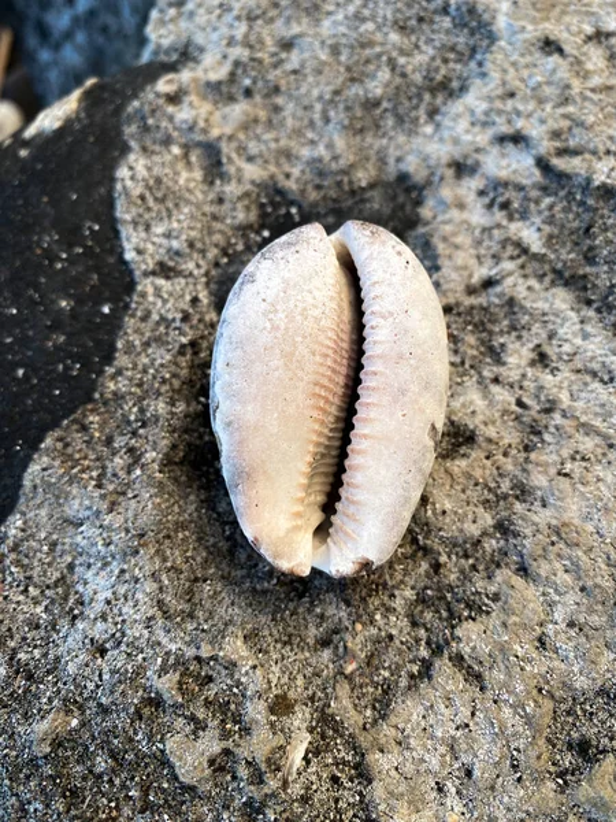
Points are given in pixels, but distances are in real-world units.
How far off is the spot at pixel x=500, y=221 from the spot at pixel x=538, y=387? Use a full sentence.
The direct distance between the spot at pixel x=538, y=387 and the spot at pixel x=500, y=221 works out to 1.3 in.
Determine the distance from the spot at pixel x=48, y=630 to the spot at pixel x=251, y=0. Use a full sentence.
Between the spot at pixel x=48, y=630 and the spot at pixel x=251, y=0, the distance is 5.2 in.
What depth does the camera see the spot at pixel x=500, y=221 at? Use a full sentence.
The spot at pixel x=500, y=221 appears at a camera distance of 8.5 in.
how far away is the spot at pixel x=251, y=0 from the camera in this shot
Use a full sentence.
The camera sees the spot at pixel x=251, y=0 at a depth of 9.1 in.
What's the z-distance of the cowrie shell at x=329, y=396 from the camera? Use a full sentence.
Seen from the camera, the cowrie shell at x=329, y=396 lies at a depth of 7.5 in.
